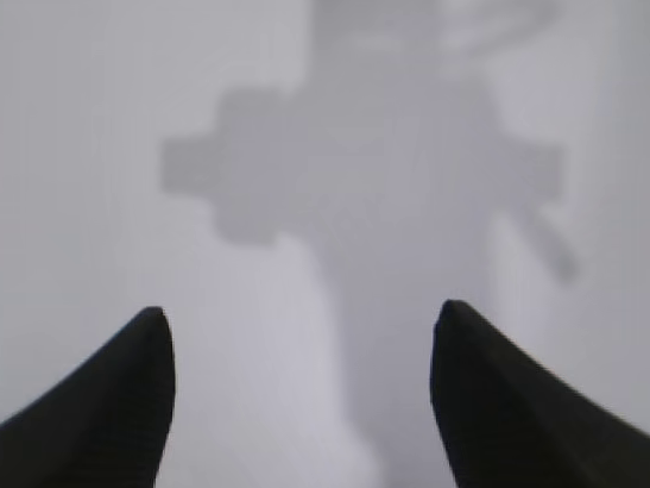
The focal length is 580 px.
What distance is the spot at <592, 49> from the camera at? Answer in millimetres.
167 millimetres.
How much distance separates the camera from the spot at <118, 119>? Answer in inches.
7.0 inches.
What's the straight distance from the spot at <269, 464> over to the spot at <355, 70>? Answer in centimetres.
12.6 centimetres.
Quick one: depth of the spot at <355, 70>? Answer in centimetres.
17.3 centimetres.
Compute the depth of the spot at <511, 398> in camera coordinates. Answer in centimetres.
8.6 centimetres.
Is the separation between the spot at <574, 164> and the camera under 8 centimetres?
No.
